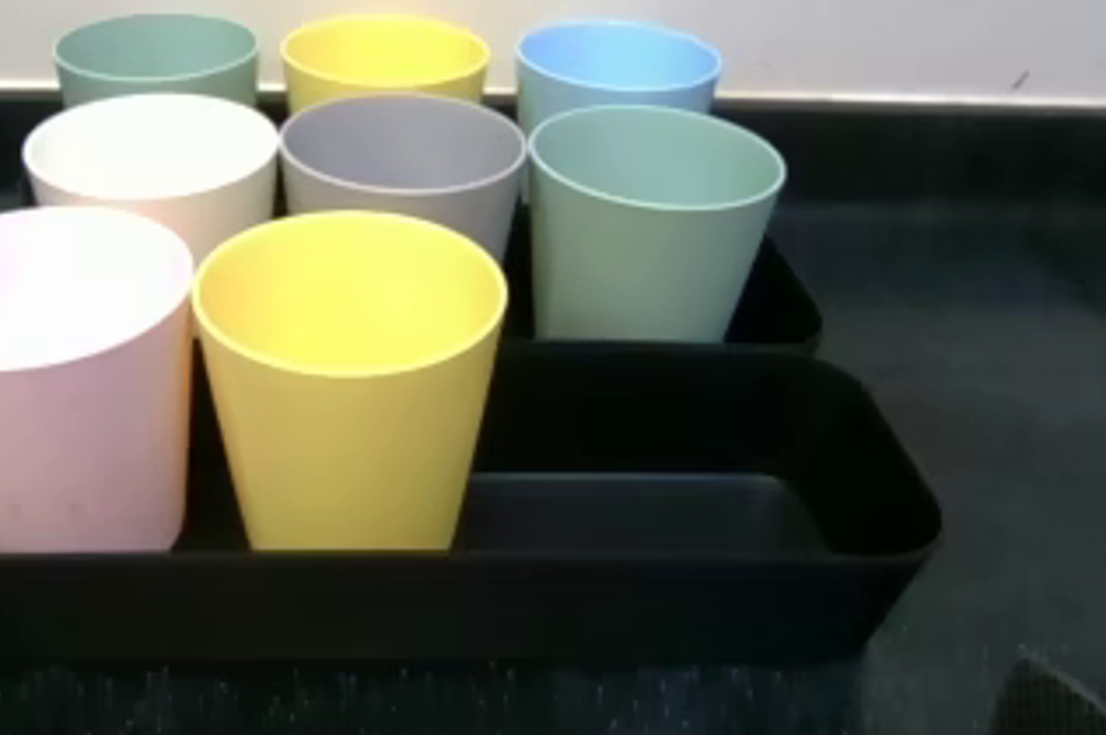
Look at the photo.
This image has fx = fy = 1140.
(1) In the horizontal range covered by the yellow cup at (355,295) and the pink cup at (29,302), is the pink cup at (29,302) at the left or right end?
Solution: Left.
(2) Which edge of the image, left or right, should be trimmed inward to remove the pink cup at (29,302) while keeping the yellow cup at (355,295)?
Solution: Left.
